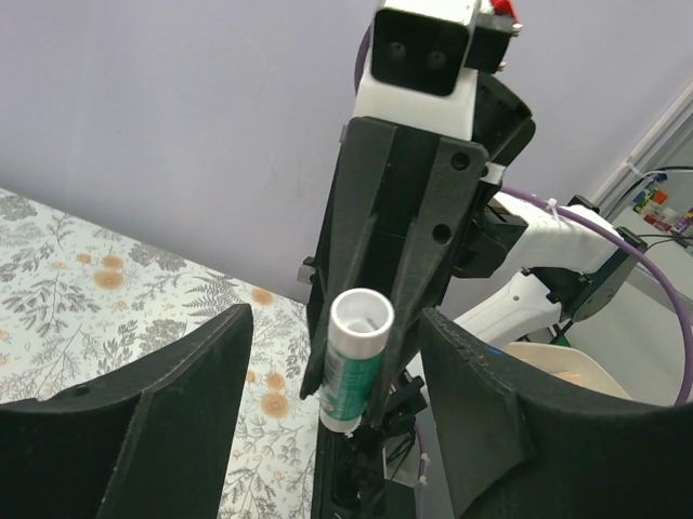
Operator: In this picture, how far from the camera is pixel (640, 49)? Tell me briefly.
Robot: From the viewpoint of this photo, pixel (640, 49) is 22.6 in away.
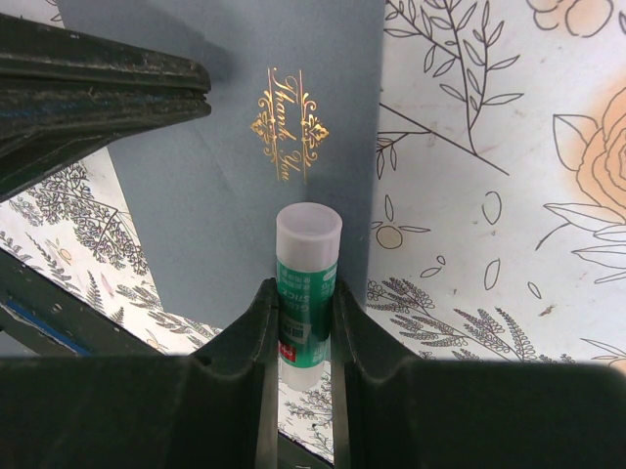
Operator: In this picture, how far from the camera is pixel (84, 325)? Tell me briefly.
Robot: From the viewpoint of this photo, pixel (84, 325) is 10.4 in away.
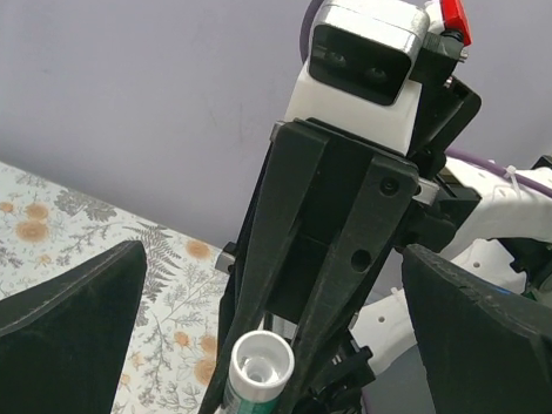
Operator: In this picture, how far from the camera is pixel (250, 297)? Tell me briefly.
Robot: From the viewpoint of this photo, pixel (250, 297) is 7.3 in away.
